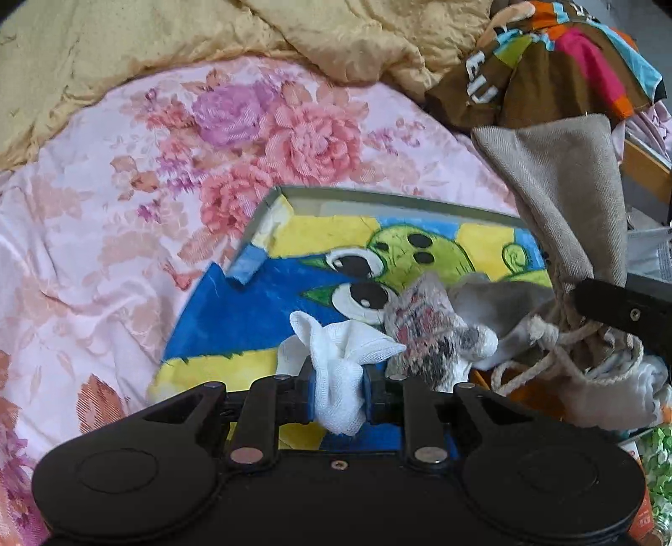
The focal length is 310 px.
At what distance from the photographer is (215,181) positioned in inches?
12.35

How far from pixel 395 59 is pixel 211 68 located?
0.277 meters

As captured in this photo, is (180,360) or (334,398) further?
(180,360)

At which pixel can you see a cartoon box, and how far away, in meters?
[251,310], 0.214 meters

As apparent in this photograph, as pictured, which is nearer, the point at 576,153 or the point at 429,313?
the point at 576,153

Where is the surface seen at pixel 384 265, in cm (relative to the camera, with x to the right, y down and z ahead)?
(3.9, -2.1, 27.2)

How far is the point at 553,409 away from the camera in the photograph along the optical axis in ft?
0.469

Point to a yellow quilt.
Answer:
(168,38)

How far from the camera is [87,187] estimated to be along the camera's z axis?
24.6cm

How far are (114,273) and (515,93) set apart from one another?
547mm

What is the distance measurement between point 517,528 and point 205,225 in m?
0.319

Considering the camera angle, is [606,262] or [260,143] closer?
[606,262]

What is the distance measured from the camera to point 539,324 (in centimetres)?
13.8

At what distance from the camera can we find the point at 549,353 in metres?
0.137

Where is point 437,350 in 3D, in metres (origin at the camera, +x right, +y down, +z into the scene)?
(0.052, 0.033, 0.160)

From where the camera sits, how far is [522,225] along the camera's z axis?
30.3 cm

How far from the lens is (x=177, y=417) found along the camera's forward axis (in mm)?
78

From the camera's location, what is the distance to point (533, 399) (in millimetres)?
149

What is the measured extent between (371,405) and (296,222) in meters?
0.231
